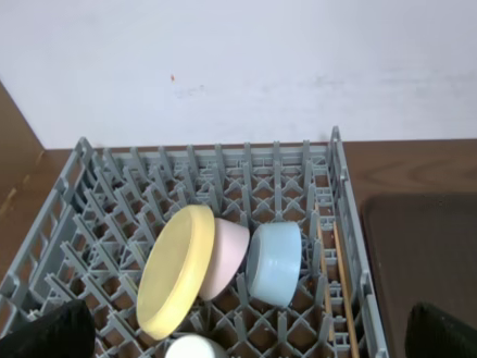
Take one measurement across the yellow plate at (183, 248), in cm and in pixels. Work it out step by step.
True size ≈ 16.6 cm
Opposite edges: (153, 336), (196, 205)
Size in pixels = √((196 − 153)² + (336 − 205)²) = 138 px
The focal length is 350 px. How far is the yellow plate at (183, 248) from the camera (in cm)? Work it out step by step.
Depth = focal length × true size ÷ size in pixels = 350 × 16.6 ÷ 138 = 42.1 cm
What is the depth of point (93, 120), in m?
0.755
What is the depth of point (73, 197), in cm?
63.4
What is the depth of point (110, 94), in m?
0.705
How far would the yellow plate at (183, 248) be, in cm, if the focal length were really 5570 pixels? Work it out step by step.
Depth = focal length × true size ÷ size in pixels = 5570 × 16.6 ÷ 138 = 670.0 cm
